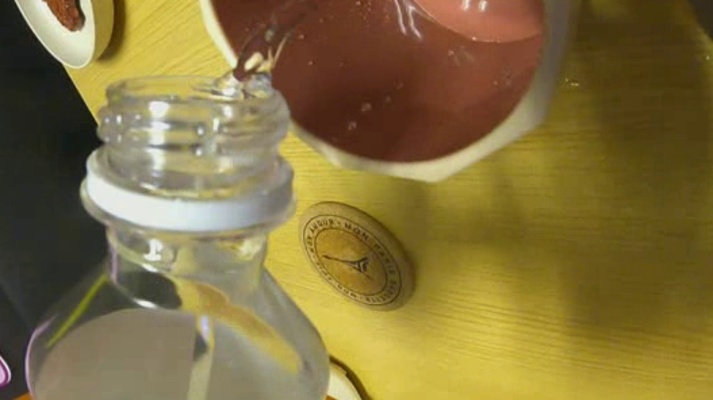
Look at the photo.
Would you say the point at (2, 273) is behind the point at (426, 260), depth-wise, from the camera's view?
yes

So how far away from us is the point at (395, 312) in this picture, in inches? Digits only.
13.0

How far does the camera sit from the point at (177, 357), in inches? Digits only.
2.7

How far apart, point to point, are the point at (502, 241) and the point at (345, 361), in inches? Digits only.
10.9

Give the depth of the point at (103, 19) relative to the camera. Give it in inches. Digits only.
11.9

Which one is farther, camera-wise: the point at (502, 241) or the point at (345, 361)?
point at (345, 361)

